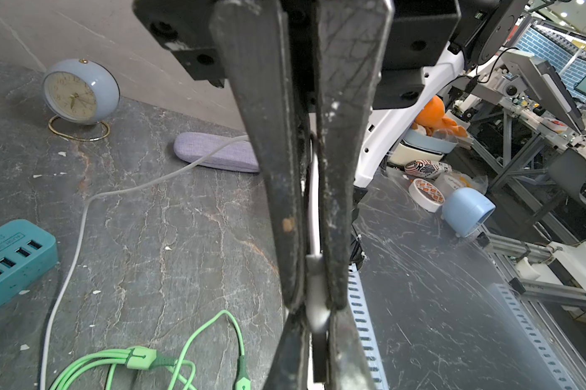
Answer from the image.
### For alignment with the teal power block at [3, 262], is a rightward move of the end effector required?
no

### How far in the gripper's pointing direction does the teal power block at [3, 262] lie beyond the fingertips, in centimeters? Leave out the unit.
12.7

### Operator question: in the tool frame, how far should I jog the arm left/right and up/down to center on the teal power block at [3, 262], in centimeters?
left 29.1, down 11.1

